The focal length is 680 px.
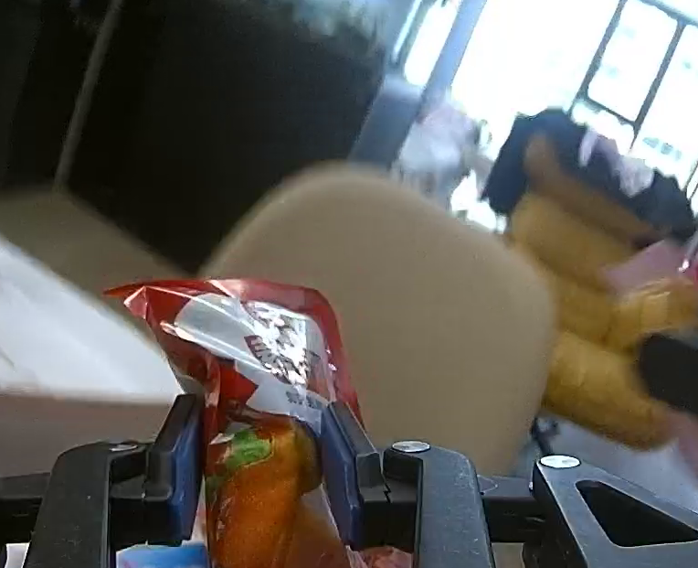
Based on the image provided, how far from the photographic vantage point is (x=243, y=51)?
6.583 feet

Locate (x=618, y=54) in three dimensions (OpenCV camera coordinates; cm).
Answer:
(177.8, -144.1, 402.2)

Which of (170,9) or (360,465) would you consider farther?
(170,9)

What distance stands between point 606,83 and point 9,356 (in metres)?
4.365

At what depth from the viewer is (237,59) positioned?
2019 mm

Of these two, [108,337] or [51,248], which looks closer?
[108,337]

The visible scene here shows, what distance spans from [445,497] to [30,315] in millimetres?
404

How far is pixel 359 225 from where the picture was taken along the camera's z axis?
0.749 metres

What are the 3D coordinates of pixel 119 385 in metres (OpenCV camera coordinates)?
(-0.145, 0.066, 0.416)

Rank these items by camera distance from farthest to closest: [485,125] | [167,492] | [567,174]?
[485,125] > [567,174] > [167,492]

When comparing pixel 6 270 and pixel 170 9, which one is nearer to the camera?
pixel 6 270

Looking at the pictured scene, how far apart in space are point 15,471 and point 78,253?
1939mm

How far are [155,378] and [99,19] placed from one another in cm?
205.0

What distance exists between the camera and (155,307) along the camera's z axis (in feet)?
0.490

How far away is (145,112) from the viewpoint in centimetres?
218.4

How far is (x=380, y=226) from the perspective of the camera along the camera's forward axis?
74.5cm

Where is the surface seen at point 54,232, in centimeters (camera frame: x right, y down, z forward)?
(-97.5, -16.7, 212.6)

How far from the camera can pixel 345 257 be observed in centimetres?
74.4

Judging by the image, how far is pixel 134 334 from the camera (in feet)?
1.522

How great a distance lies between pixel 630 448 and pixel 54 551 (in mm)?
1961

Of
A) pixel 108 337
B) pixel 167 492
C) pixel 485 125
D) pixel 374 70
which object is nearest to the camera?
pixel 167 492

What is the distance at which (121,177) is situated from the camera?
228.2 cm

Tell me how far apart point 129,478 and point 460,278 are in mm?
636
